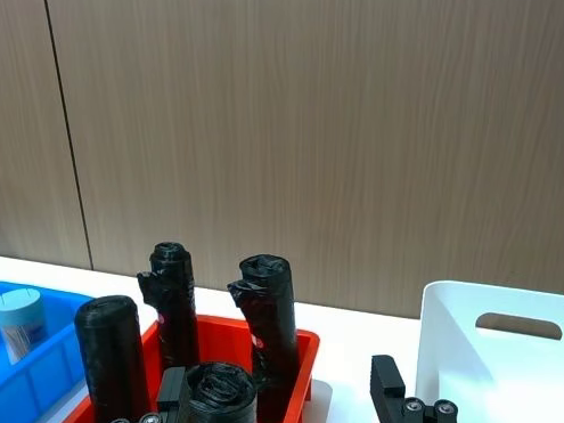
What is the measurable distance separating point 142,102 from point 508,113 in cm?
45.7

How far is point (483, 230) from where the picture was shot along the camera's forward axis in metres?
0.548

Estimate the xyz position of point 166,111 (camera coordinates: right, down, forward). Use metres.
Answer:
(-0.157, -0.136, 0.614)

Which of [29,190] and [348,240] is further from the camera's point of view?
[29,190]

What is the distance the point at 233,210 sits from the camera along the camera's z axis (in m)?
0.633

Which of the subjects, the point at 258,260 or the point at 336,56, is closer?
the point at 258,260

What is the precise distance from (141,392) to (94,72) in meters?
0.467

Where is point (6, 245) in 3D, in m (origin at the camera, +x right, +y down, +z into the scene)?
(-0.490, 0.061, 0.777)

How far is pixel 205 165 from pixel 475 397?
43.2 centimetres

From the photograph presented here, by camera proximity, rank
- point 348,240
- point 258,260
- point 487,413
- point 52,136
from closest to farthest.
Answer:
point 258,260
point 487,413
point 348,240
point 52,136

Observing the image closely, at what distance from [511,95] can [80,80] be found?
1.818 ft

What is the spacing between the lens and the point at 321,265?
0.623 metres

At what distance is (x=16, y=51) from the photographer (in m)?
0.644

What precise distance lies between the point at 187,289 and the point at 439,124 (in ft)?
1.105

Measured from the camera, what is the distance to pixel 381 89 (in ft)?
1.741

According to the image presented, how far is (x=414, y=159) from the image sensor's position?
1.785ft

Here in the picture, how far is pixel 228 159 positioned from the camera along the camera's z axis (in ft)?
2.005

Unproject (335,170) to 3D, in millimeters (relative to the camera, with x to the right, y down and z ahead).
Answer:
(67, -51, 575)

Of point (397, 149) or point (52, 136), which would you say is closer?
point (397, 149)

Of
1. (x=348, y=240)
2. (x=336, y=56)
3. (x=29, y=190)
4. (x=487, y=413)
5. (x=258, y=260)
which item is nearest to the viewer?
(x=258, y=260)

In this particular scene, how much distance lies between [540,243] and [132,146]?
549mm

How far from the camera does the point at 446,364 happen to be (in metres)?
0.483

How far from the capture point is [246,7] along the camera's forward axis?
54.4 cm
